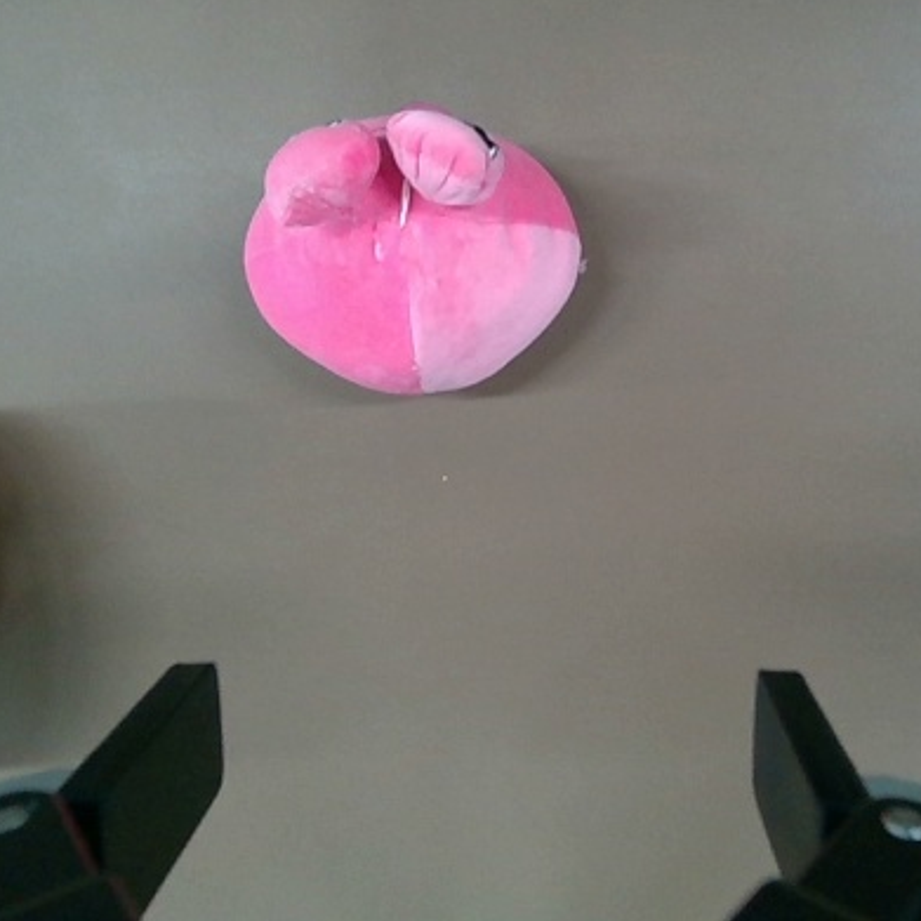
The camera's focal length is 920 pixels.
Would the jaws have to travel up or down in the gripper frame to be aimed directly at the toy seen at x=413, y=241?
Shift up.
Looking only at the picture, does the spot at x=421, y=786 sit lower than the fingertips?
Yes.
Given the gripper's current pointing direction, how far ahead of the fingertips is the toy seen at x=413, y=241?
The toy seen at x=413, y=241 is 296 mm ahead.
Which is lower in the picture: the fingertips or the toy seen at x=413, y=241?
In the picture, the fingertips appear lower than the toy seen at x=413, y=241.
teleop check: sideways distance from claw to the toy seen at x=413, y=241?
57 mm left, more or less.
